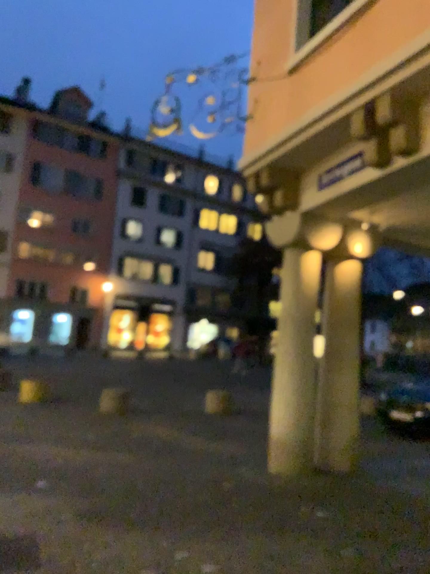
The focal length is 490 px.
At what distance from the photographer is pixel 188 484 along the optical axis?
4.54 m

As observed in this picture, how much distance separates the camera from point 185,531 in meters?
3.44

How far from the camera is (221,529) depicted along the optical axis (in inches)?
139

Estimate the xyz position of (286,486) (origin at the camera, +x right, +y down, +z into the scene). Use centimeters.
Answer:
(73, 206, 489)

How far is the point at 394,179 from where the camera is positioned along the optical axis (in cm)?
440

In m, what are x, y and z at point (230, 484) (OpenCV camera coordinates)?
(0.16, 1.95, 4.69)

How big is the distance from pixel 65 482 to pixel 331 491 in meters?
2.60

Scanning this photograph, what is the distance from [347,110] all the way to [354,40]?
678mm

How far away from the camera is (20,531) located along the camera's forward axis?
3.33 m

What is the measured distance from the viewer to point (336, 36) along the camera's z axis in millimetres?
4594

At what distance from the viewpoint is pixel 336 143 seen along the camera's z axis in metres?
4.78

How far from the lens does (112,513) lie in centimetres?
370

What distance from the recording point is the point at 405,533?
387 centimetres

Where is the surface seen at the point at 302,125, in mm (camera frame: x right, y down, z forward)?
(889, -1563, 4922)
